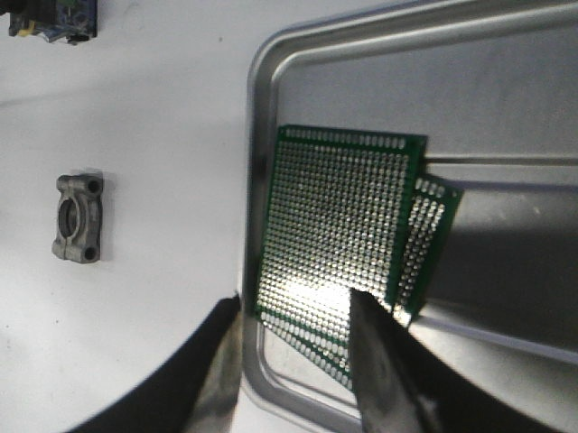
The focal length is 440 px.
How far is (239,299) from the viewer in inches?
7.26

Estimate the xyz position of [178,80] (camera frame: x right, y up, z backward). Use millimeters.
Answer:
(-54, 63, -225)

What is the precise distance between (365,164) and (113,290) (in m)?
0.181

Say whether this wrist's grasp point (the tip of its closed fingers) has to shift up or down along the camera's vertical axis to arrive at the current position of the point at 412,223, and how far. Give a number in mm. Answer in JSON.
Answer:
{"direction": "up", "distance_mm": 26}

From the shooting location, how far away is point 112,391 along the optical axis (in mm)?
264

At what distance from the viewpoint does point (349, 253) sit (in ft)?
0.519

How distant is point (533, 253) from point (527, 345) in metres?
0.025

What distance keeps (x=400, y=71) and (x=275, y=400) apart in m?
0.131

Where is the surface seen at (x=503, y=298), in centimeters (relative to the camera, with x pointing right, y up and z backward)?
(6.2, -2.6, -12.8)

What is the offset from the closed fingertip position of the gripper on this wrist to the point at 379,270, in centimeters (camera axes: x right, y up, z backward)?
(2.9, 1.0, -3.4)

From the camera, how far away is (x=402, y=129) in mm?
147

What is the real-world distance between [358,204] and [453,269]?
0.125 ft

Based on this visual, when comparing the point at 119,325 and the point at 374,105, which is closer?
the point at 374,105

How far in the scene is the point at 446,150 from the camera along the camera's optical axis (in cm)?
13.8

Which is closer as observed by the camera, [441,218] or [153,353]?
[441,218]

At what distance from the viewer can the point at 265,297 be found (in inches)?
7.18

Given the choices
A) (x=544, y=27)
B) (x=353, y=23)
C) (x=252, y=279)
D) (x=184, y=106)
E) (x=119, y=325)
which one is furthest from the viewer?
(x=119, y=325)

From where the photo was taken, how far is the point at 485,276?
13.1cm

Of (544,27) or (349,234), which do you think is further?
(349,234)

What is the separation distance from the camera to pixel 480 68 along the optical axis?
132mm

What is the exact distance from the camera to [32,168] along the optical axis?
33.5 centimetres

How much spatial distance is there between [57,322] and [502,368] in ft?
0.942

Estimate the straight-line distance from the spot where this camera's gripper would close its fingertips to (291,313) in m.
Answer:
0.059

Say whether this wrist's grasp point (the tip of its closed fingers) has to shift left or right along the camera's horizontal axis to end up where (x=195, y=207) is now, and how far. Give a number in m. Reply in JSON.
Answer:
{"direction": "left", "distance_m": 0.047}

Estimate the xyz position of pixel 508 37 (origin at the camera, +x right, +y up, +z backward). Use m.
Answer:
(0.063, 0.048, -0.127)

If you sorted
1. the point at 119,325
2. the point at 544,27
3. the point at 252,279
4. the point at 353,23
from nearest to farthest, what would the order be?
the point at 544,27, the point at 353,23, the point at 252,279, the point at 119,325

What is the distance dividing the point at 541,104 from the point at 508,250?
1.62 inches
